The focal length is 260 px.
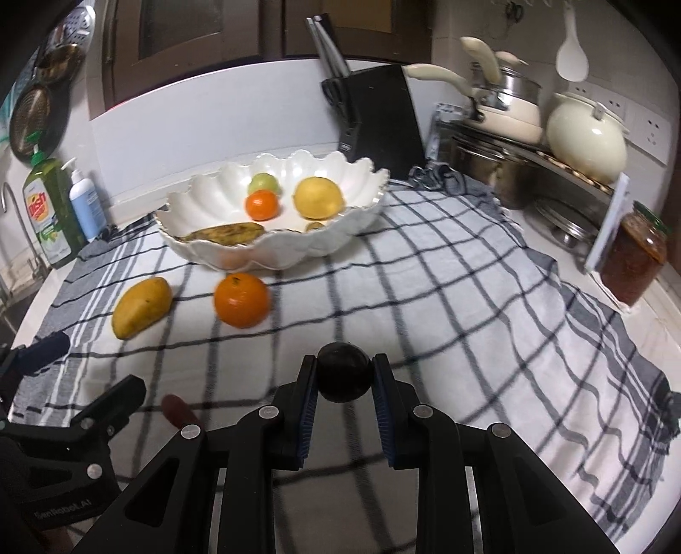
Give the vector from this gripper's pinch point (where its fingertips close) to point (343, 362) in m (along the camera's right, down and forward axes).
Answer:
(-0.002, -0.007, -0.021)

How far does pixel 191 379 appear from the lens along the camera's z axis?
17.0cm

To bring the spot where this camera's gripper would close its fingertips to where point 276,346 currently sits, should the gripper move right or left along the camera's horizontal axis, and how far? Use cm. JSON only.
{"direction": "left", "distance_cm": 5.4}

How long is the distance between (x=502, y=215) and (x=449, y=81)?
0.244 meters

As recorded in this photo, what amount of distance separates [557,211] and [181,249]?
56.0cm

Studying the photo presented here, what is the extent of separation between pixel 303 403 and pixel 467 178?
468 mm

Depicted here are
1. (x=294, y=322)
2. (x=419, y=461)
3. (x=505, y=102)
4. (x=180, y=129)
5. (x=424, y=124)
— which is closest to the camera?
(x=419, y=461)

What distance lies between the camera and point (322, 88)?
0.356 metres

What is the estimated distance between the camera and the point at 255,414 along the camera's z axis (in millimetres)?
71

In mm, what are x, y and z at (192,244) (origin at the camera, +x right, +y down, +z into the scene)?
(-125, -40, 187)

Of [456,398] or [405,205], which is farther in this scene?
[405,205]

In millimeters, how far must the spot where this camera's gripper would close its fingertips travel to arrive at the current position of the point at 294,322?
95

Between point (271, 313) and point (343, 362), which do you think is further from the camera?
point (271, 313)

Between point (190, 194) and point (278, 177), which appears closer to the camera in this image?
point (190, 194)

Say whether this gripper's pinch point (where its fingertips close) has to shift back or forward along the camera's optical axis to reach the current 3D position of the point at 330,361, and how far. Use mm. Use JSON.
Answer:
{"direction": "back", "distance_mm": 21}

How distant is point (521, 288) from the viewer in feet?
0.783

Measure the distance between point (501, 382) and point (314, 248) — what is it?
0.190 meters

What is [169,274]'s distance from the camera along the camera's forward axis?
0.263 meters

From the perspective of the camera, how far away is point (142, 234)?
0.345m

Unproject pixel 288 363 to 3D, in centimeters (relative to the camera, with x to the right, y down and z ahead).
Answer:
(-4.1, 5.1, 18.5)

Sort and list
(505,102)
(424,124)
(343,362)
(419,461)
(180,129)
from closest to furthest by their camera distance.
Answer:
(419,461) → (343,362) → (505,102) → (180,129) → (424,124)

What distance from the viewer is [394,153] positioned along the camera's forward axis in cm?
41.1

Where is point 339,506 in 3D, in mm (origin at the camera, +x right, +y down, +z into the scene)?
(-3, 120, 112)

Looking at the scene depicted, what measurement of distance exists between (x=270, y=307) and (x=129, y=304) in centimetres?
14.0

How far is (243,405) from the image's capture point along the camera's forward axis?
0.520 ft

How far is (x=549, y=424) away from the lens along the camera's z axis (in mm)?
135

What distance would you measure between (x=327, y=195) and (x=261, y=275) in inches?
4.85
